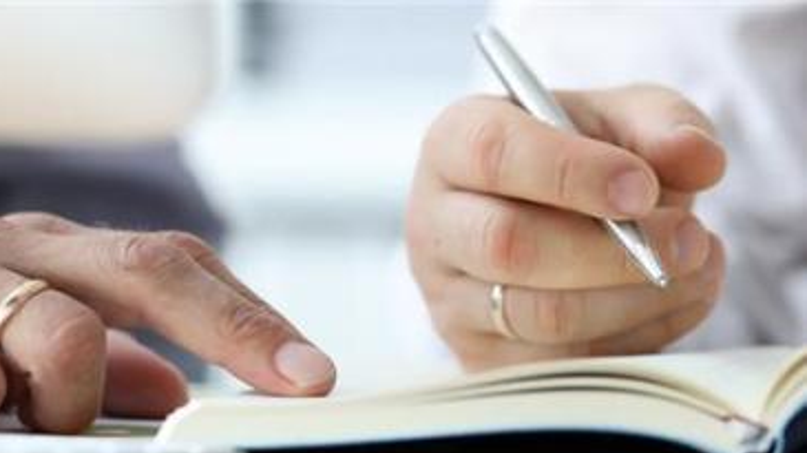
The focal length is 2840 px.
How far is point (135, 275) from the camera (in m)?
0.82
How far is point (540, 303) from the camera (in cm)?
93.7
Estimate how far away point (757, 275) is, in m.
1.24
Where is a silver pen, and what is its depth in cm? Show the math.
Position in the image: (562, 122)
Opposite edges: (485, 29), (664, 286)
Size in the image = sqrt((664 - 485)**2 + (286 - 29)**2) = 313 px
True size ~ 10.0 cm
Distance from the camera = focal length * true size / size in the image = 2840 * 10.0 / 313 = 90.7 cm
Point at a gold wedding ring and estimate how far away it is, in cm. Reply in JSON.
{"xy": [14, 308], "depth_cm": 79.1}
